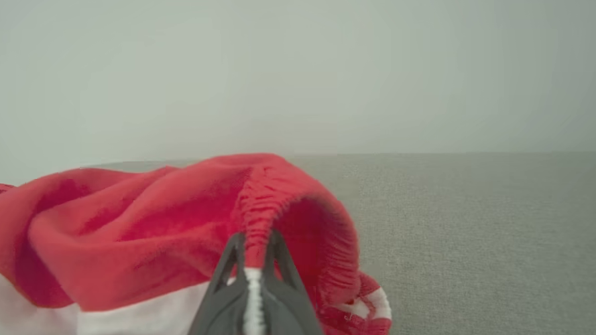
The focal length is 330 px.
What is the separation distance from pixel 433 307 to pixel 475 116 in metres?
0.446

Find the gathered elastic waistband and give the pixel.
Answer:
(265, 204)

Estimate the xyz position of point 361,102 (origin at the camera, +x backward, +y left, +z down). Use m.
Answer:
(-0.620, -0.109, -0.112)

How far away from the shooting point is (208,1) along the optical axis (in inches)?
23.74

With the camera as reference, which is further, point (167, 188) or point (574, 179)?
point (574, 179)

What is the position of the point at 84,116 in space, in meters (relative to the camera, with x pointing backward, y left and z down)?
(-0.787, 0.537, -0.132)

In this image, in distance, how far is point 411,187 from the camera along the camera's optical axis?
0.362 m

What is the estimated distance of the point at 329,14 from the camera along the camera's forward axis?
573mm

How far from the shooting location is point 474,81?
56.5 centimetres

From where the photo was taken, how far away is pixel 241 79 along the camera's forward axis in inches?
25.71

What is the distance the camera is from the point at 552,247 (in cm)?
26.6

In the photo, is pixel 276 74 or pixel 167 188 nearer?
pixel 167 188

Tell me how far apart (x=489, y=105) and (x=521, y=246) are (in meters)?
0.365

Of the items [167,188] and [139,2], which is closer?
[167,188]

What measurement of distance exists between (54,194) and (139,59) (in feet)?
2.100

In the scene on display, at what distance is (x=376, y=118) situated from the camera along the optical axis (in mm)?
627

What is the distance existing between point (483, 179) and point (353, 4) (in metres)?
0.344

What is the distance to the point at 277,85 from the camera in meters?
0.642
